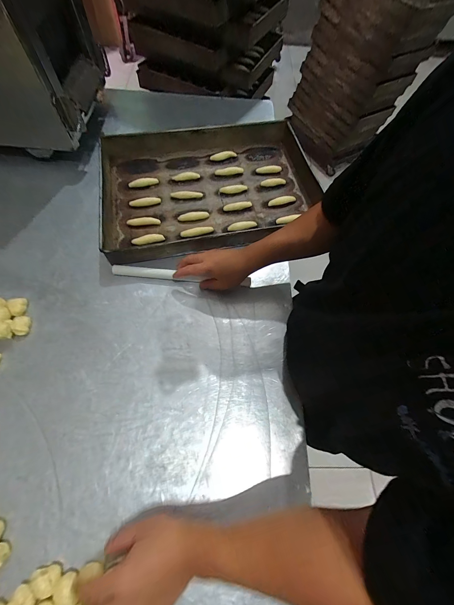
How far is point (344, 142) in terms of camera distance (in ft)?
5.289

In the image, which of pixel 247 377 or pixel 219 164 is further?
pixel 219 164

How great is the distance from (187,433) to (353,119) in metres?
1.833

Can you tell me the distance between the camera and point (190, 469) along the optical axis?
40.8cm

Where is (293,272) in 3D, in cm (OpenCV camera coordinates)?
(17.0, -7.8, 65.7)

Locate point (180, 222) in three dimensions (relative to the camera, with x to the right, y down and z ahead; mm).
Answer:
(-111, -191, 607)

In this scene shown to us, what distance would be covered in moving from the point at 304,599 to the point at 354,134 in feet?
6.660

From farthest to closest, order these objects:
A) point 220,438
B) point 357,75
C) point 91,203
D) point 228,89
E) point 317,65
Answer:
point 317,65 → point 357,75 → point 228,89 → point 91,203 → point 220,438

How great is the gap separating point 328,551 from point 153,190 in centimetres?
71.0

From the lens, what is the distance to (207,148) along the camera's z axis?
2.295 ft

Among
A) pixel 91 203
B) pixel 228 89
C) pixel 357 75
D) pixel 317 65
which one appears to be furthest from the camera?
pixel 317 65

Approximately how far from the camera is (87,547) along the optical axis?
360 mm

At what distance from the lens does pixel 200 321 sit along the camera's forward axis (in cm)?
51.1

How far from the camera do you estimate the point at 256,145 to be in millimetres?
714

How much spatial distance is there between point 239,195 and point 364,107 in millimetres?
1340

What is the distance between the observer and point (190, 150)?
702 millimetres

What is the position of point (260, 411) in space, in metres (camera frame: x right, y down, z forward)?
(0.058, 0.188, 0.450)

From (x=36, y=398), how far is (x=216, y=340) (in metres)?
0.319

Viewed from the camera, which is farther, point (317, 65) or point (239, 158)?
point (317, 65)

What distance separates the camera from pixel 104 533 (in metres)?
0.366

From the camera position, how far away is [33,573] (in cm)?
33.9

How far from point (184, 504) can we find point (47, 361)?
0.332 meters

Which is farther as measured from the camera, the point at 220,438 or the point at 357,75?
the point at 357,75
